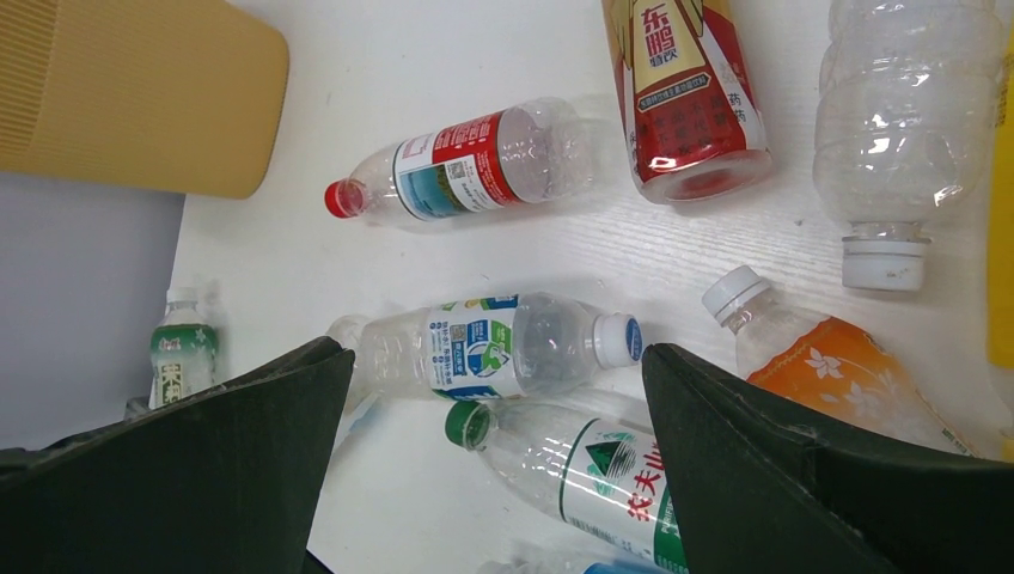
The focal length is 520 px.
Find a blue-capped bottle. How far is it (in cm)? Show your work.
Location: (523, 346)
Opposite edges: (482, 299), (492, 398)
Size in pixels = sqrt((492 - 482)**2 + (398 - 299)**2) = 100 px
Physical size ~ 6.1 cm
Distance = focal length * physical size / size in pixels = 520 * 6.1 / 100 = 31.7 cm
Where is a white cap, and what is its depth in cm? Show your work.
Location: (740, 286)
Opposite edges: (708, 311), (756, 275)
Size in pixels = sqrt((756 - 708)**2 + (311 - 275)**2) = 60 px
Physical size ~ 2.8 cm
Distance = focal length * physical size / size in pixels = 520 * 2.8 / 60 = 24.3 cm
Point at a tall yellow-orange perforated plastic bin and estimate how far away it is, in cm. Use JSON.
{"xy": [142, 80], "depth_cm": 44.1}
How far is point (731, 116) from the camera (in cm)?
24.1
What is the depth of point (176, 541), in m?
0.07
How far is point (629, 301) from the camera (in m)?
0.33
